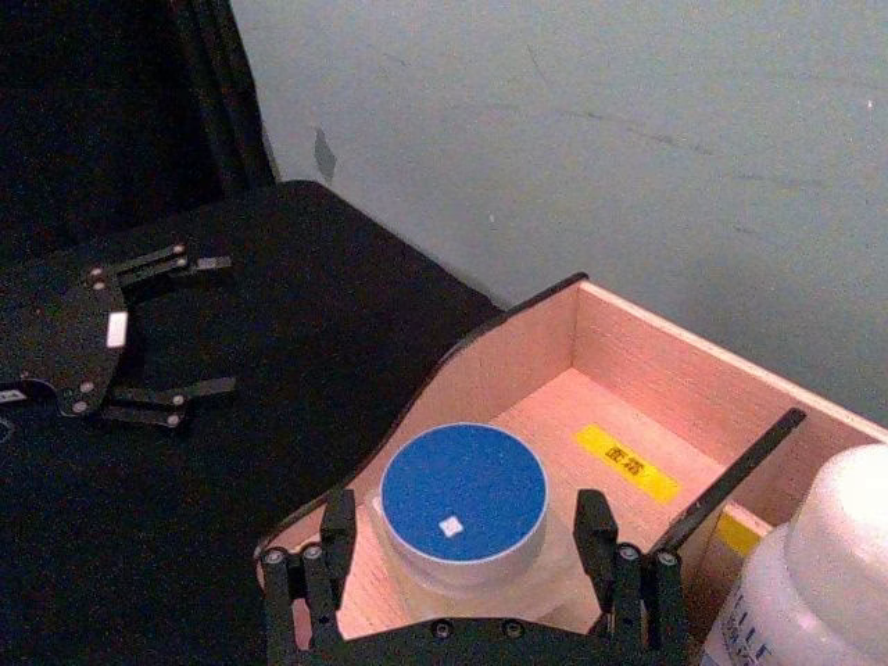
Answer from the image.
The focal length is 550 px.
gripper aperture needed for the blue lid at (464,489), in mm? Something like 45 millimetres.
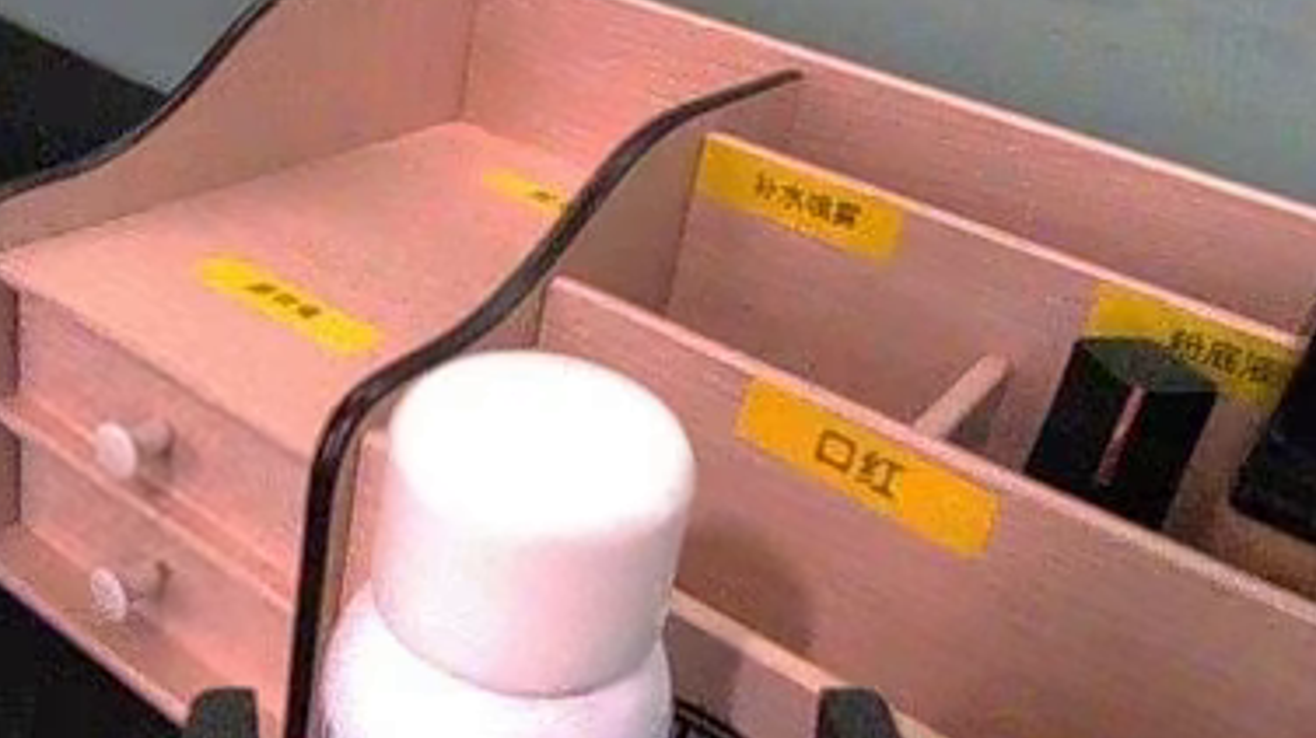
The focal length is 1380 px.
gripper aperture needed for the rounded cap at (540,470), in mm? Something like 33 millimetres.
